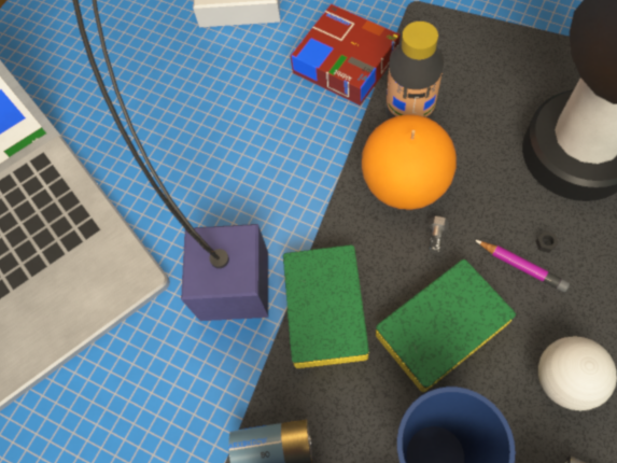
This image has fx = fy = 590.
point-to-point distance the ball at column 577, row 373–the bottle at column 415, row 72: 28.1 cm.
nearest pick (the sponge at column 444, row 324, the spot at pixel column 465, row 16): The sponge at column 444, row 324.
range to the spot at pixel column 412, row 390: 48.4 cm.
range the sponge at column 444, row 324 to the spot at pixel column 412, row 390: 6.1 cm.
